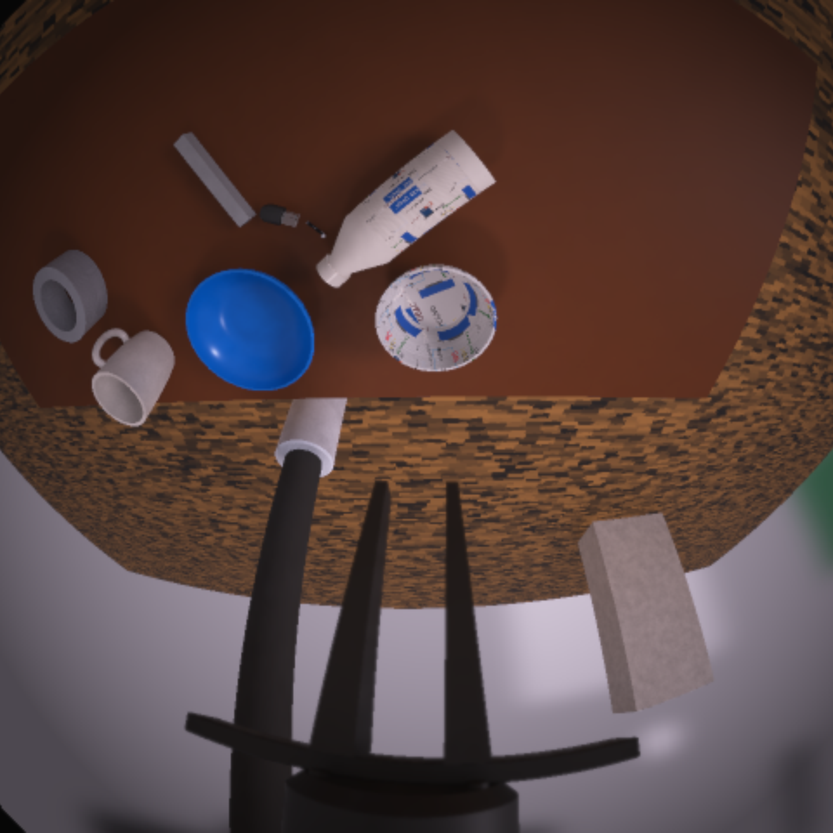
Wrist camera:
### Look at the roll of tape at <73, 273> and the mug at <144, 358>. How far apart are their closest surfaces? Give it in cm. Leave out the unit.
3.0

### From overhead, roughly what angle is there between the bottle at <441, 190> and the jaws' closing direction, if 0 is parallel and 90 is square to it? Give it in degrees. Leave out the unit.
38

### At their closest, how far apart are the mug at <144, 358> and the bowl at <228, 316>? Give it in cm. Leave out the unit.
6.5

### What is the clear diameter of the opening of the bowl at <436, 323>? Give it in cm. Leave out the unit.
10.6

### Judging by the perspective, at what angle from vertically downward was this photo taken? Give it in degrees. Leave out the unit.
45

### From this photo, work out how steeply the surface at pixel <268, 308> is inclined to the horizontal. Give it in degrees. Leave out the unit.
0

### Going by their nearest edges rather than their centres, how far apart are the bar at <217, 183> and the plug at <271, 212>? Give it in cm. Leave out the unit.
0.8

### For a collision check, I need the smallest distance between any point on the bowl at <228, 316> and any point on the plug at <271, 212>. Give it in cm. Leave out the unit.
4.6

